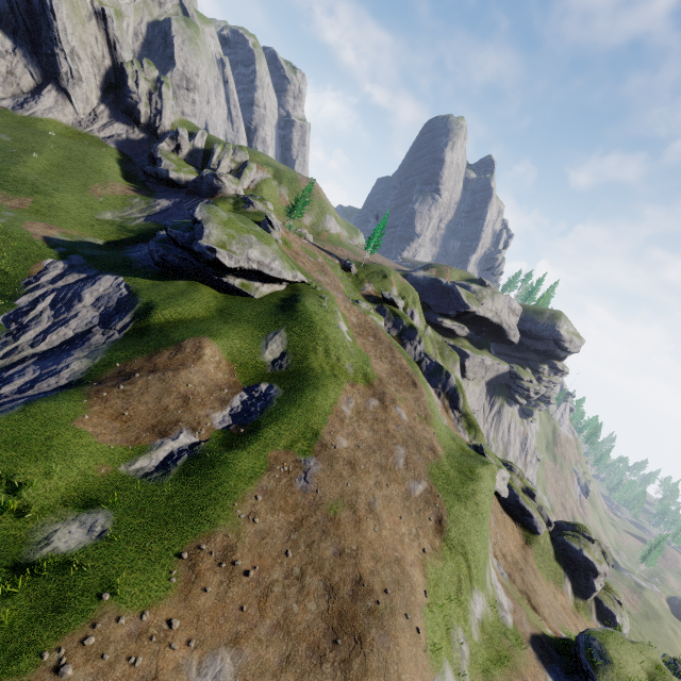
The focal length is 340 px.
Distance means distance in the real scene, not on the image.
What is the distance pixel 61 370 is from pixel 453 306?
59601 millimetres

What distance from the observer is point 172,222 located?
3662 cm

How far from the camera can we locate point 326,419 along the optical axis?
79.7 feet

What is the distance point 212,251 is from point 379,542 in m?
27.2

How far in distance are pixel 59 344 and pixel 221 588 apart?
23.9 metres

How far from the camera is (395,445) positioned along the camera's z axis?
25688 mm

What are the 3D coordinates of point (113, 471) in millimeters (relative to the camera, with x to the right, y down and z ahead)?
(-11394, 6591, 17078)

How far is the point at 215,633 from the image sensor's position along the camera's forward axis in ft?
41.2

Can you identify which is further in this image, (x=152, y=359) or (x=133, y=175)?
(x=133, y=175)

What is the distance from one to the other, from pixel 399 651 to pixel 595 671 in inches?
655

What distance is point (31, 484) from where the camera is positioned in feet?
48.5

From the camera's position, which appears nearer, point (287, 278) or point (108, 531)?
point (108, 531)

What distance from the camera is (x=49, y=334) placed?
2750cm

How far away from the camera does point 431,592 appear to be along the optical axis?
720 inches

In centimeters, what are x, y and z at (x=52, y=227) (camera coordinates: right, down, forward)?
(-3307, -1302, 3912)

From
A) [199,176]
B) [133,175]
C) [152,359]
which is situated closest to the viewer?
[152,359]

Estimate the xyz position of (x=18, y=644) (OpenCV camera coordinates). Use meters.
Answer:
(-9.66, 9.12, 10.22)

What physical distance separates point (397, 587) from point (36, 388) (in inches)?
964

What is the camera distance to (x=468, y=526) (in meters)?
22.7

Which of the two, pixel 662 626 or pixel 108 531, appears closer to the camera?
pixel 108 531

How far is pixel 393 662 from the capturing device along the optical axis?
13.9 metres

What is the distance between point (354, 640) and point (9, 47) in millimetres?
89823

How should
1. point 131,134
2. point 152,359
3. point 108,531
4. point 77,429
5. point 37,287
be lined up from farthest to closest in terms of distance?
1. point 131,134
2. point 37,287
3. point 152,359
4. point 77,429
5. point 108,531
